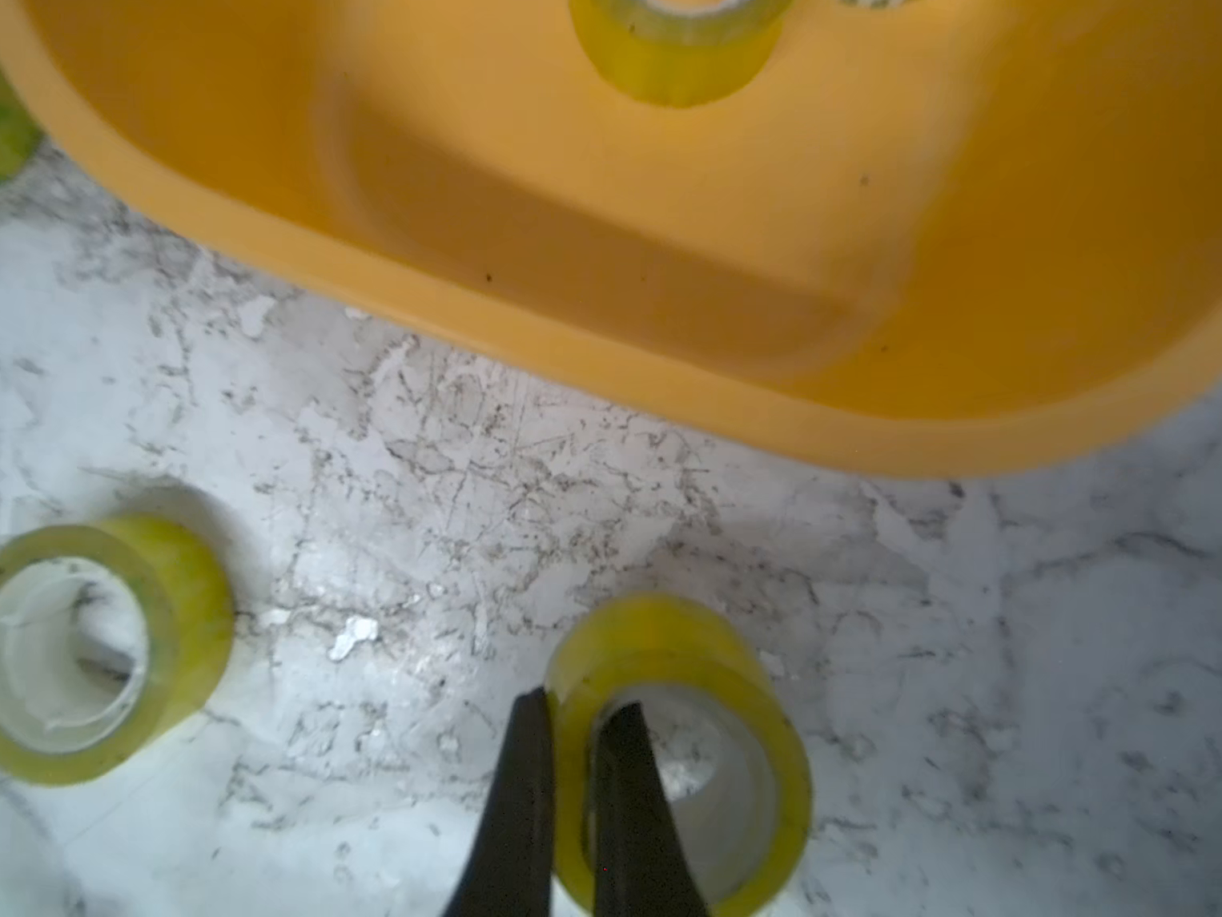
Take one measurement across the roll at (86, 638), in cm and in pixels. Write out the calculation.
Real span ~ 4.7 cm
Edge pixels: (16, 538), (156, 737)
Span in pixels = sqrt((156 - 16)**2 + (737 - 538)**2) = 243 px
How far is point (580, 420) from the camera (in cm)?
12.4
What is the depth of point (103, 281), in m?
0.13
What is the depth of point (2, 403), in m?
0.13
